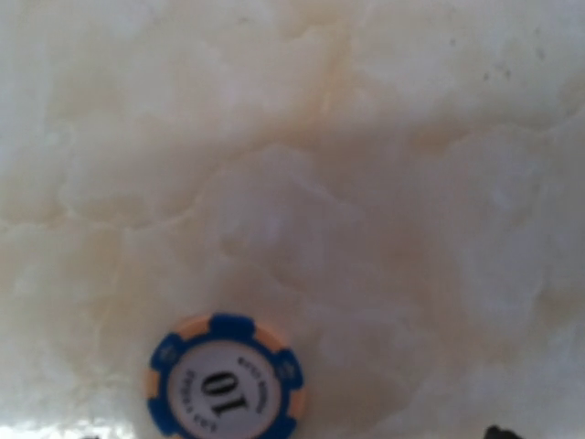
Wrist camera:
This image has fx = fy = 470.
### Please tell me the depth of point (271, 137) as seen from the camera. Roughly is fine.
111 millimeters

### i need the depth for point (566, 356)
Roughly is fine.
116 millimeters

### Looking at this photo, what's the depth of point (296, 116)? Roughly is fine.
111 millimeters

